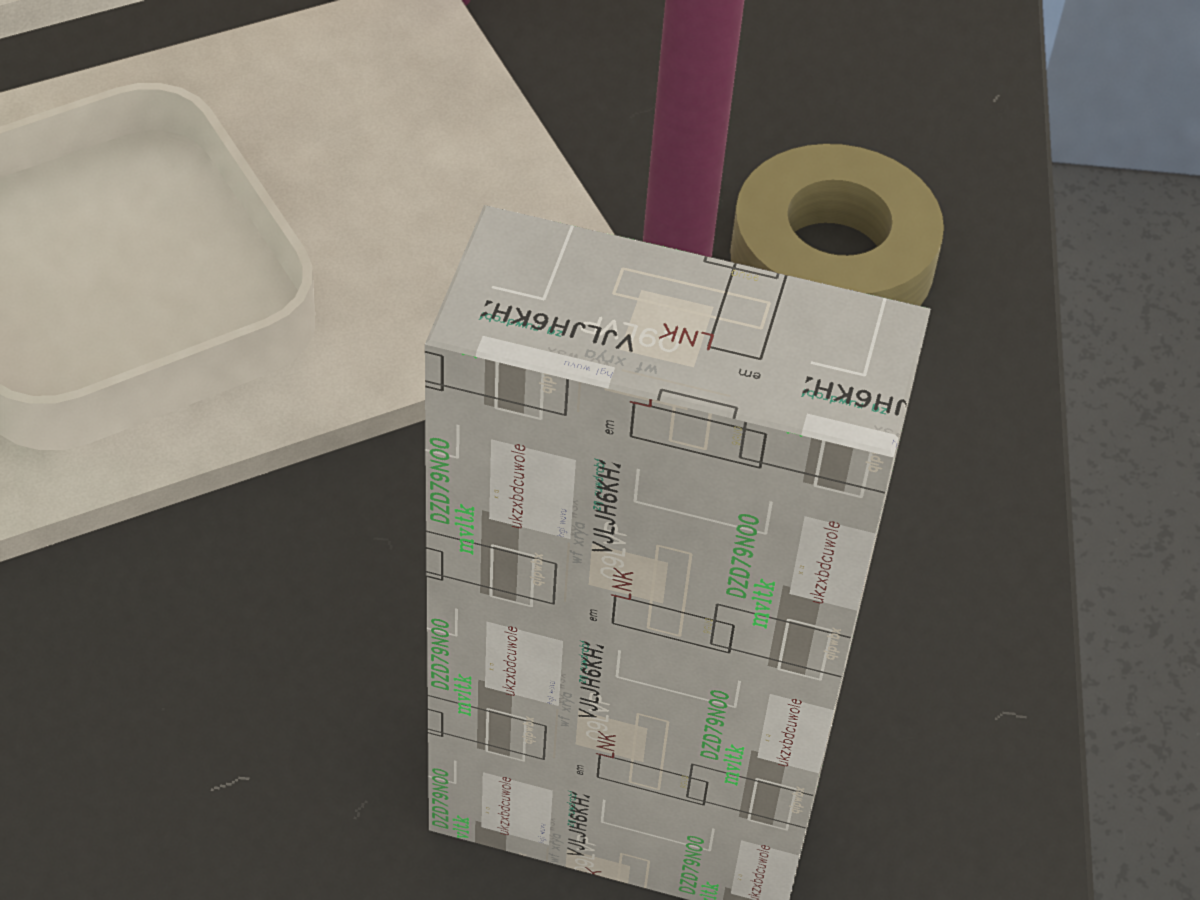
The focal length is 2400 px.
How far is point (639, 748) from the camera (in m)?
0.555
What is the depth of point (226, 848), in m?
0.606
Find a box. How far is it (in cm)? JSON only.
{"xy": [647, 549], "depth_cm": 49.6}
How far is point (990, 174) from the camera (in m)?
0.771
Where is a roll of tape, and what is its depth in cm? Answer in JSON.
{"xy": [847, 200], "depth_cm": 74.5}
